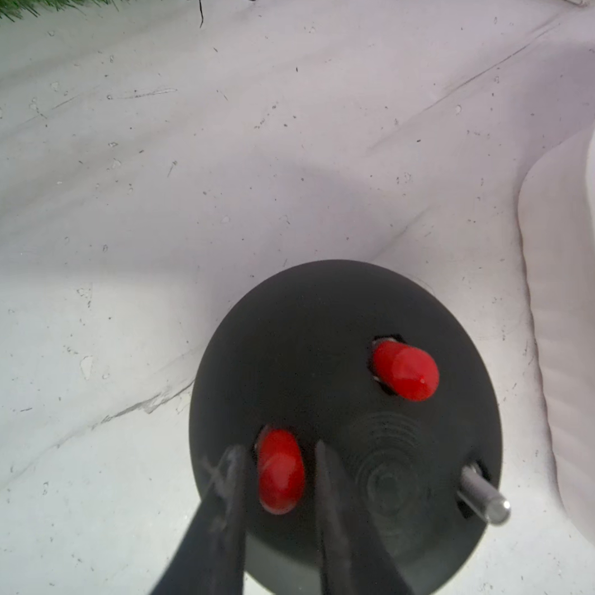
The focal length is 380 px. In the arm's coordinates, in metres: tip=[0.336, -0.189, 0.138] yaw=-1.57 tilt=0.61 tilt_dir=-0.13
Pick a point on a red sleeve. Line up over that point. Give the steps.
Red sleeve: pixel (280, 474)
Going straight down, the gripper lands at: (287, 468)
Gap right in the picture ~ -0.003 m
Gap up in the picture ~ 0.002 m
Picture right, in the arm's axes = (cos(yaw), sin(yaw)) = (cos(-1.57), sin(-1.57)) = (0.001, -1.000)
Picture up, in the arm's axes = (-sin(yaw), cos(yaw)) = (1.000, 0.001)
Move = gap right * picture right + gap up * picture up = -0.003 * (0.001, -1.000) + 0.002 * (1.000, 0.001) = (0.002, 0.003) m
Goal = tip + move = (0.336, -0.189) + (0.002, 0.003) = (0.338, -0.186) m
Distance to move = sqrt(0.002**2 + 0.003**2) = 0.004 m
Lined up already (within 0.02 m)? 0.004 < 0.02, so yes
